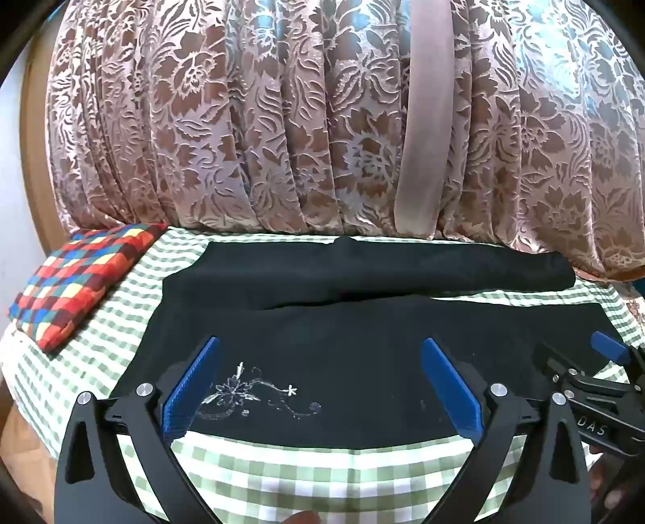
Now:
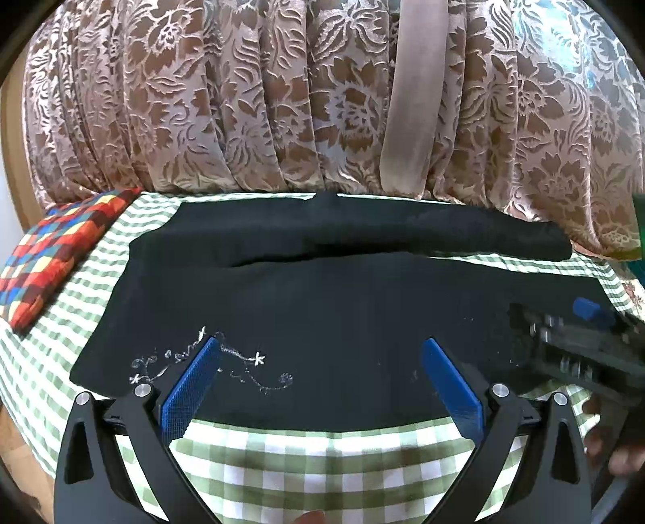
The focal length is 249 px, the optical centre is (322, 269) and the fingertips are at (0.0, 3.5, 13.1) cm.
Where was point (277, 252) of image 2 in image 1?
[303, 297]
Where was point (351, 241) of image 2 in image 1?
[371, 285]
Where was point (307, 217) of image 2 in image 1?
[329, 262]
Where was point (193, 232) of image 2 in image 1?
[223, 273]
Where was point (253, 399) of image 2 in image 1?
[288, 423]
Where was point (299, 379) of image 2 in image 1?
[326, 406]
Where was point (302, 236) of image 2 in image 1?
[325, 280]
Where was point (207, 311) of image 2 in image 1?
[242, 348]
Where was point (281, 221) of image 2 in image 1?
[305, 265]
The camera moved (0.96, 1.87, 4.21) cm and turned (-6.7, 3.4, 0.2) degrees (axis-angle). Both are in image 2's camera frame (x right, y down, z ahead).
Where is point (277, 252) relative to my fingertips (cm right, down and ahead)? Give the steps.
Same point in image 1: (303, 297)
Lens distortion: small
Without the rotation = (303, 297) rotated by (6.7, -3.4, -0.2) degrees = (288, 268)
Shift in y = 268 - 252 = 16 px
Pixels from centre = 268 - 269 = -1 px
Depth = (focal length · move down - pixels from centre · move ahead) / shift = (249 · 1.87 - (-1) · 4.21) / 16 = (465.63 - (-4.21)) / 16 = 469.84 / 16 = 29.4 cm
Right of the camera ≈ -5.5 cm
Down from the camera ≈ -1.9 cm
From the fingertips = (right, down, depth) - fingertips = (-5.5, -1.9, 29.4) - (0.0, 3.5, 13.1) = (-5.5, -5.4, 16.3) cm
Between the fingers? no
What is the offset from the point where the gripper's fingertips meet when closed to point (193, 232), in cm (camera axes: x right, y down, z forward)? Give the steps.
Same point in image 1: (223, 273)
Lens distortion: too large to triangulate
Depth ≈ 30.2 cm
Right of the camera ≈ -17.6 cm
Down from the camera ≈ -5.0 cm
From the fingertips = (right, down, depth) - fingertips = (-17.6, -5.0, 30.2) - (0.0, 3.5, 13.1) = (-17.6, -8.5, 17.1) cm
Between the fingers? no
